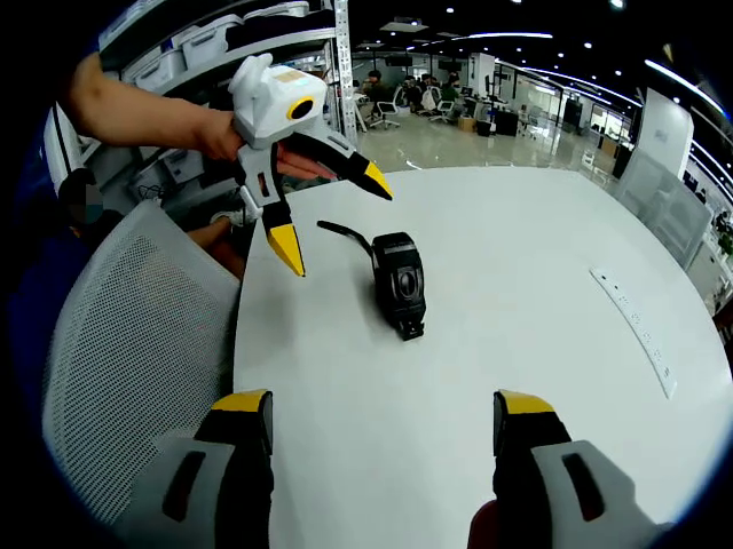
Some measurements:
Give the 3D distance separating pixel [439, 204] and pixel [551, 195]. Round it. 35 centimeters
Give the 3D distance separating pixel [477, 148] and pixel [452, 126]. Round it. 147 centimeters
Give the 3D distance separating pixel [391, 451] and pixel [276, 157]. Round it. 29 centimeters
